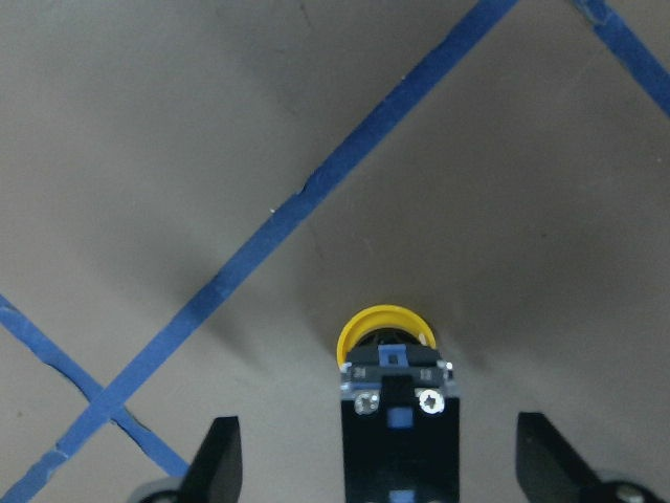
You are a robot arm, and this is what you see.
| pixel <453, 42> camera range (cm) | 17.4 |
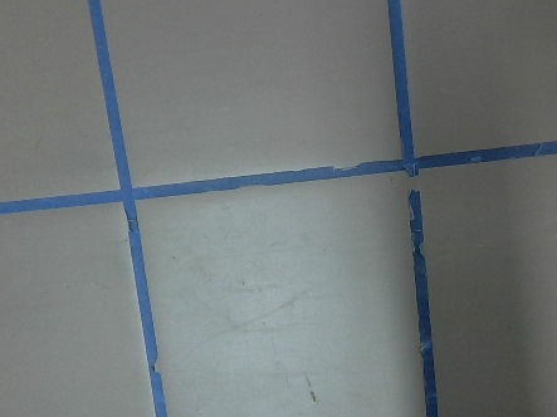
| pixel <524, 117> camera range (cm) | 46.0 |
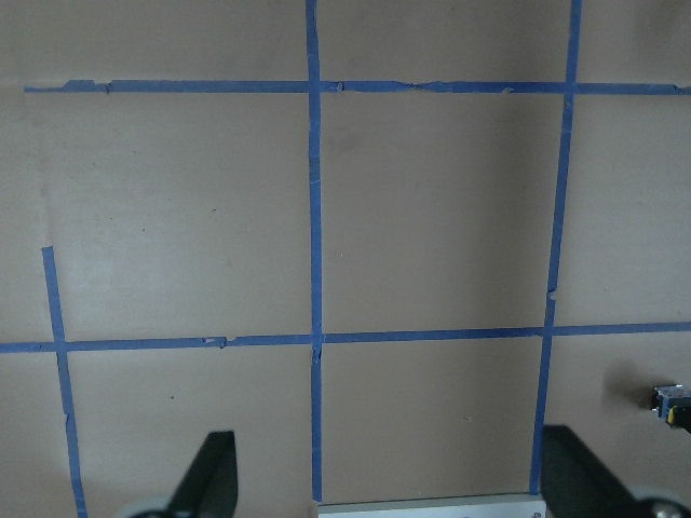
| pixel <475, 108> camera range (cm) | 46.4 |
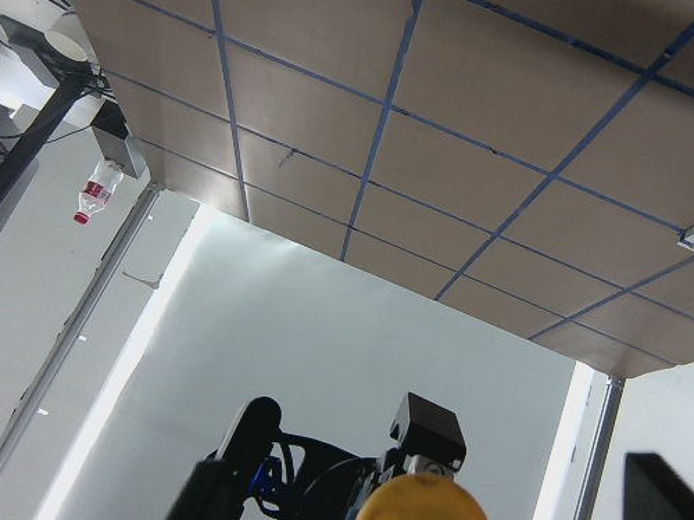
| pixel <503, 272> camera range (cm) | 120.1 |
